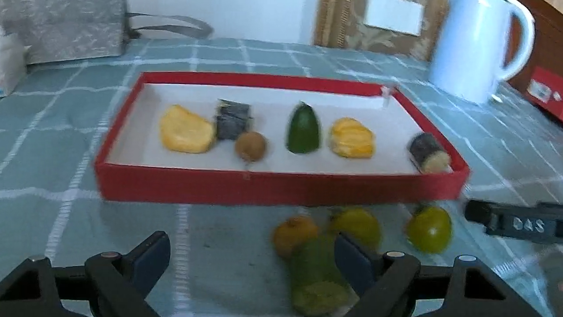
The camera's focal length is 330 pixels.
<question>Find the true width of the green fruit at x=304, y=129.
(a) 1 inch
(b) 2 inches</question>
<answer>a</answer>
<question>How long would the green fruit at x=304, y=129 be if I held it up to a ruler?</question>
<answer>2 inches</answer>
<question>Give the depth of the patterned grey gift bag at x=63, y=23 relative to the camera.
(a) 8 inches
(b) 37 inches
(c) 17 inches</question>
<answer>c</answer>
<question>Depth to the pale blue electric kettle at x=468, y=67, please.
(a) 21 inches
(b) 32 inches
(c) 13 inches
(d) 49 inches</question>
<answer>a</answer>
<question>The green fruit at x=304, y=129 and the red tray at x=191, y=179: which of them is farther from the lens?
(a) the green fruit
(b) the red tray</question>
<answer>a</answer>
